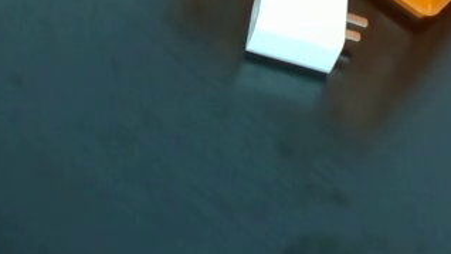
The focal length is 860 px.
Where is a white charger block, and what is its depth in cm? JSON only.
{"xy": [298, 19], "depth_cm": 49.4}
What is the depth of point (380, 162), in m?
0.481
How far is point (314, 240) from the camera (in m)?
0.438
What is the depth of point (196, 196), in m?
0.435
